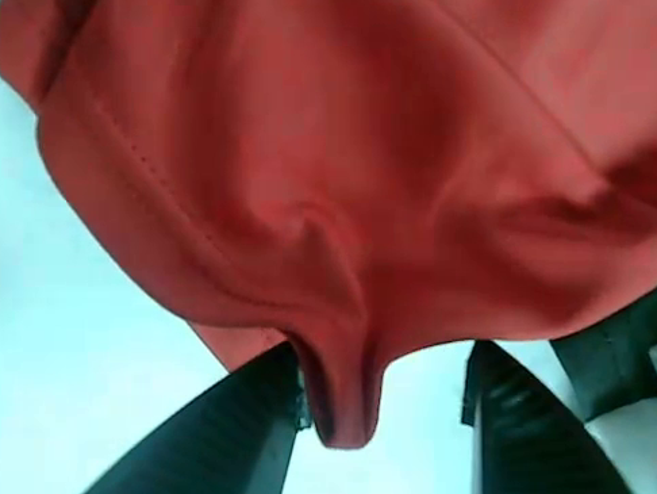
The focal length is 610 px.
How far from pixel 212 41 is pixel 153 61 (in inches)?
0.47

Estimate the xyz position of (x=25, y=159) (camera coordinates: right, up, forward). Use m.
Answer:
(-0.062, 0.018, 0.130)

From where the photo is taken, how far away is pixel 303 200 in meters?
0.13

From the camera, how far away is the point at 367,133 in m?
0.13

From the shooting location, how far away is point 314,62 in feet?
0.41

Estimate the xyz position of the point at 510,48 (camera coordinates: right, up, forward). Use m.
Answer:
(0.038, 0.041, 0.126)

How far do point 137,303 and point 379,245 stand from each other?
57 millimetres

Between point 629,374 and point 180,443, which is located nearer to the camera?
point 180,443

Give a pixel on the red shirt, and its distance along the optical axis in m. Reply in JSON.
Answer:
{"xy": [387, 117], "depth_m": 0.130}

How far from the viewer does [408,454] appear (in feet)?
0.54

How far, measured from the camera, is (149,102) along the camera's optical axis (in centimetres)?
12.2

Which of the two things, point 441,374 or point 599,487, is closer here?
point 599,487

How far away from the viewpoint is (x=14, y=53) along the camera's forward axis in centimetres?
11.9

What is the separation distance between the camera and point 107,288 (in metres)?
0.14

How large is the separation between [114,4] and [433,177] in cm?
7.1

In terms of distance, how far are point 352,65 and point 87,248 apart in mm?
70

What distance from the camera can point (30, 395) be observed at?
146 mm

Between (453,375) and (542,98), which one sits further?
(453,375)
